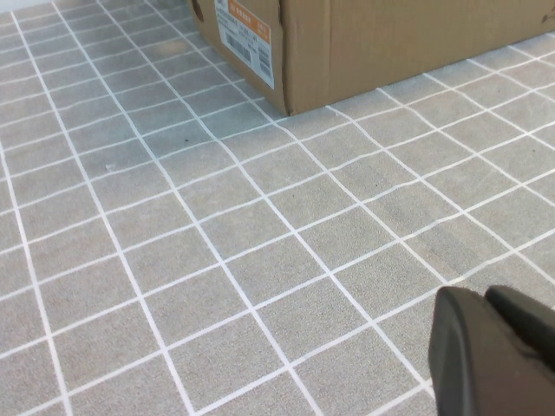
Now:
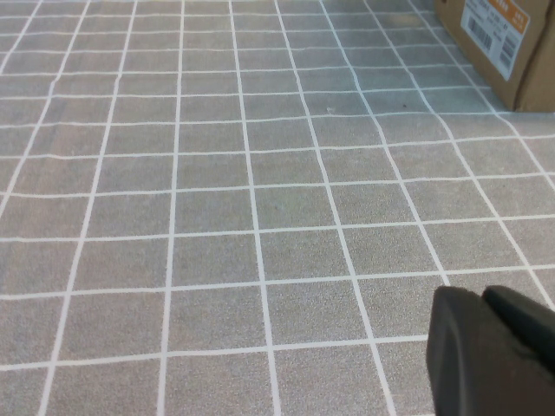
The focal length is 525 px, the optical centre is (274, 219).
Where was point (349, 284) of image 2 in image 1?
[160, 360]
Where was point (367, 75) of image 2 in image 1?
[143, 117]
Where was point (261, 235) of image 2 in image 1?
[55, 338]
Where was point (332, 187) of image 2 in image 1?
[126, 254]
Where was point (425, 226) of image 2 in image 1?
[227, 264]
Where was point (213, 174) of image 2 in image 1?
out of view
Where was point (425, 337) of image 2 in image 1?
[248, 386]
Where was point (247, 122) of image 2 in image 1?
[20, 208]
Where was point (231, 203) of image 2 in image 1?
[15, 311]
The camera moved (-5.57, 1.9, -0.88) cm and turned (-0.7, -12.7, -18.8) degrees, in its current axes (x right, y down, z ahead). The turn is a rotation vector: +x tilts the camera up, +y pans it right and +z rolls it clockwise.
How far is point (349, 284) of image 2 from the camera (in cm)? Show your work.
Same point in image 1: (160, 360)
Lens distortion: small
Corrected for the turn = (160, 360) rotated by (0.7, 12.7, 18.8) degrees = (240, 325)
Shift in x = 240 - 349 = -109 px
Pixels from centre = 240 - 274 = -34 px
Depth = (focal length * move right - pixels from centre * move ahead) / shift = (525 * (-5.57) - (-34) * (-0.88)) / (-109) = (-2924.25 - 29.92) / (-109) = -2954.17 / (-109) = 27.1 cm
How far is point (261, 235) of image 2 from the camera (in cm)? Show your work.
Same point in image 1: (55, 338)
Lens distortion: small
Corrected for the turn = (55, 338) rotated by (0.7, 12.7, 18.8) degrees = (157, 270)
Shift in x = 157 - 261 = -104 px
Pixels from centre = 157 - 274 = -117 px
Depth = (focal length * move right - pixels from centre * move ahead) / shift = (525 * (-5.57) - (-117) * (-0.88)) / (-104) = (-2924.25 - 102.96) / (-104) = -3027.21 / (-104) = 29.1 cm
